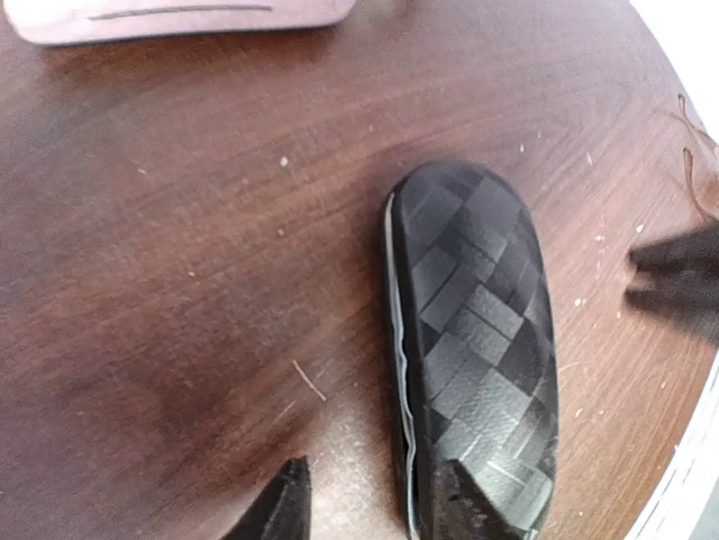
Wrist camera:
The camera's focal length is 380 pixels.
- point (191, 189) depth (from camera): 126 mm
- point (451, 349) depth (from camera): 113 mm
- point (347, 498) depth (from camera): 130 mm
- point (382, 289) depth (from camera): 147 mm
